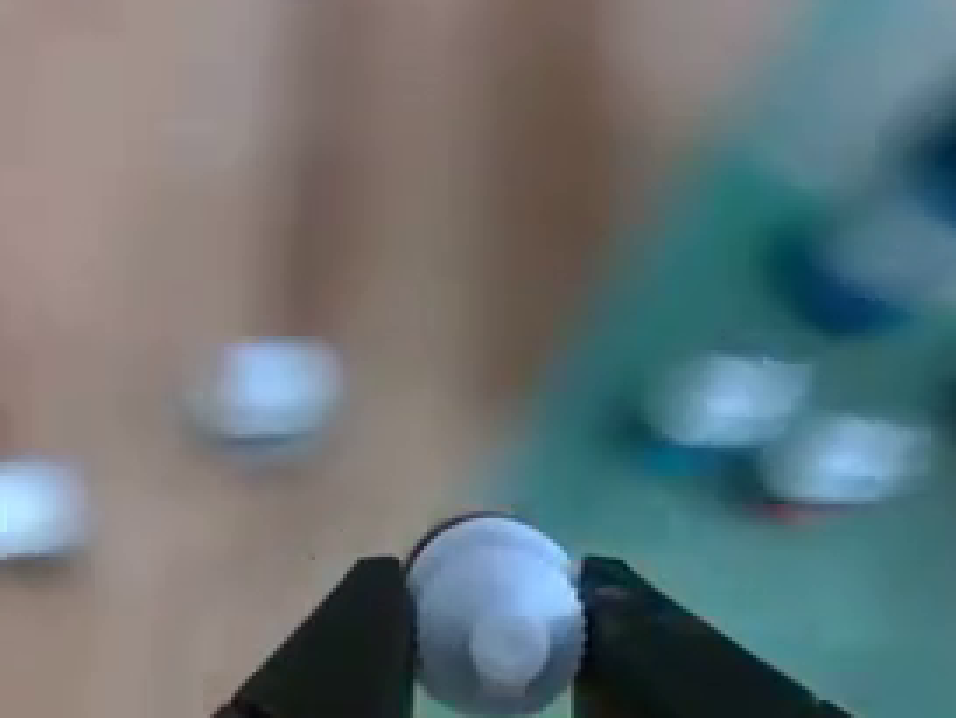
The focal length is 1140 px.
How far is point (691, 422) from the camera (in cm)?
25.0
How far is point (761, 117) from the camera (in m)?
0.300
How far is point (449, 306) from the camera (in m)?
0.269
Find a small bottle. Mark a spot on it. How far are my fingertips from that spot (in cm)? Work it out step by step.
Where the fingertips would meet: at (499, 606), depth ≈ 10.9 cm
Small bottle: at (495, 618), depth ≈ 9.3 cm
Forward = object depth − fingertip depth = 9.3 − 10.9 = -1.6 cm
Right of the fingertips ≈ -0.2 cm
Down from the fingertips ≈ -0.2 cm
Straight-line distance = √(forward² + right² + down²) = √((-1.6)² + (-0.2)² + (-0.2)²) = 1.6 cm
